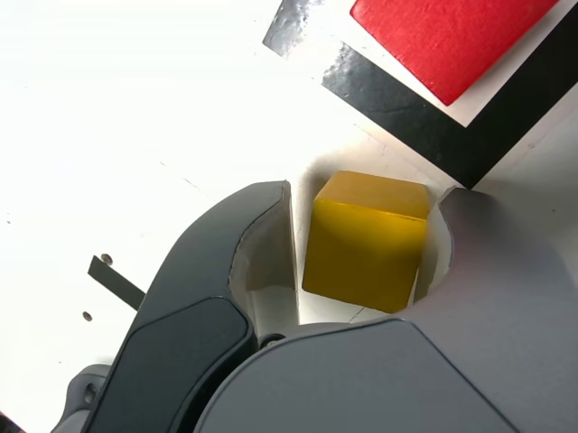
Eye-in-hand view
1. Depth estimate for the narrow black strip near column 113, row 281, please. I need it in metres.
Maybe 0.239 metres.
2. Can you estimate how wide the matte yellow cube near column 368, row 218 actually is? I need it in metres.
Approximately 0.038 metres.
3. Find the distance between the matte yellow cube near column 368, row 218 and the camera. I need it in metres.
It's roughly 0.118 metres from the lens.
